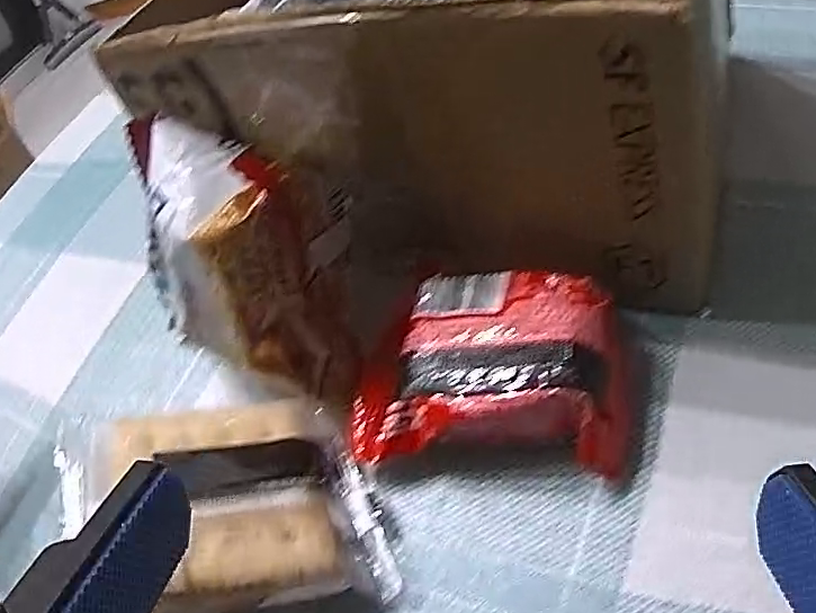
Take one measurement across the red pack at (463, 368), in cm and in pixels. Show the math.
True span ≈ 7.6 cm
Edges: (371, 361), (628, 381)
Apparent span = √((628 - 371)² + (381 - 361)²) = 258 px
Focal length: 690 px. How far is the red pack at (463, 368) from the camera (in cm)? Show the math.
Depth = focal length · true span / apparent span = 690 · 7.6 / 258 = 20.3 cm
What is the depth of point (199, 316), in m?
0.21
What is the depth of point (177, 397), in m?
0.25
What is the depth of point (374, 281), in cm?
23.0
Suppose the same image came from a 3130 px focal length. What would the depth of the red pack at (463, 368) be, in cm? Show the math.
Depth = focal length · true span / apparent span = 3130 · 7.6 / 258 = 92.2 cm
